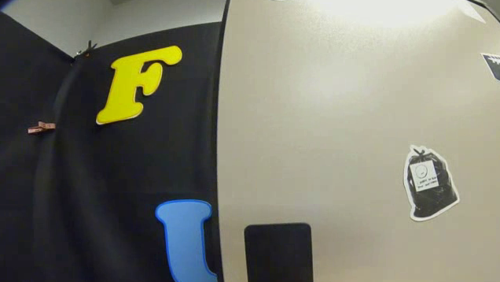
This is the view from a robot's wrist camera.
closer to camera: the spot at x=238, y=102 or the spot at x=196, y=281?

The closer one is the spot at x=238, y=102.

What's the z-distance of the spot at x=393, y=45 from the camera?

18.9 cm, roughly.

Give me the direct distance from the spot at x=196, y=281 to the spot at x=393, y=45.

About 65.3 cm.

